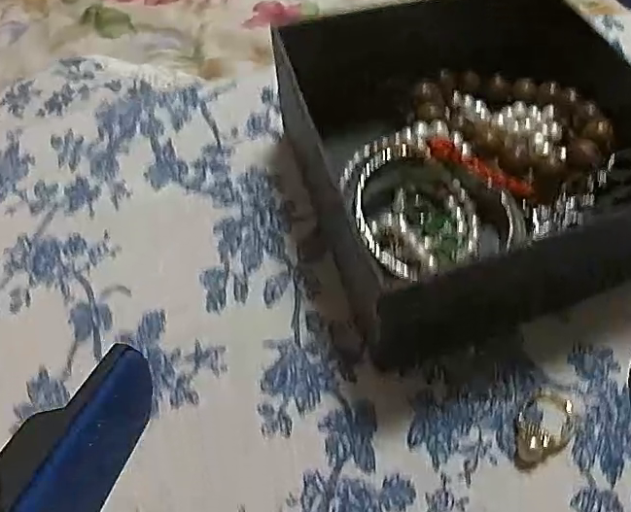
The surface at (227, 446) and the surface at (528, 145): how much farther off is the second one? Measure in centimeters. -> 4.0 centimeters
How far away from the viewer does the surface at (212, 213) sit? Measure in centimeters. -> 24.2 centimeters
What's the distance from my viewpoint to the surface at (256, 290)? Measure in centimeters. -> 22.0 centimeters
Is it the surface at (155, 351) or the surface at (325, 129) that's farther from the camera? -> the surface at (325, 129)
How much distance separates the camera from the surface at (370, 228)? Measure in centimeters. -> 22.5 centimeters
